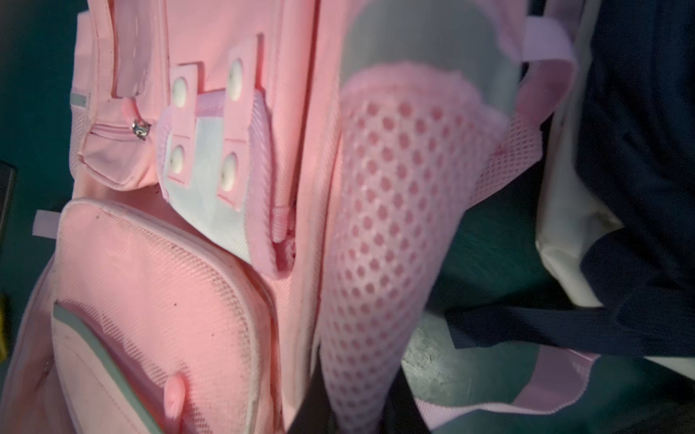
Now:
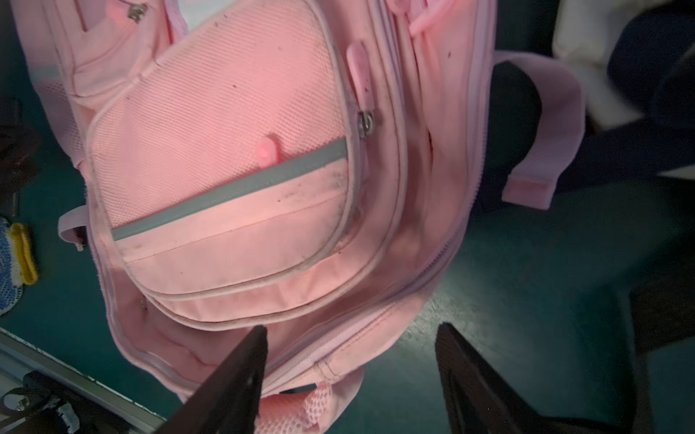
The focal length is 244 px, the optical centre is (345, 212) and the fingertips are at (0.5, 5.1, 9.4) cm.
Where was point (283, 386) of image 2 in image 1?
out of view
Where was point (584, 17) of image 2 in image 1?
[563, 221]
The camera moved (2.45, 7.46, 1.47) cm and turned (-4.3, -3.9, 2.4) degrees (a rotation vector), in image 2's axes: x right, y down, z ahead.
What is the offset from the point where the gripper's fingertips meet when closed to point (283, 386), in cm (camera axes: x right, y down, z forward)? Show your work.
Same point in image 1: out of view, so can't triangulate
Depth by eye ~ 13.6 cm
Right of the camera ~ -3.5 cm
Down from the camera ~ 9.1 cm
From the fingertips = (right, down, depth) - fingertips = (-3.5, 9.1, 13.6) - (0.5, 5.1, 9.4) = (-4.0, 4.0, 4.2) cm
Between the fingers? no
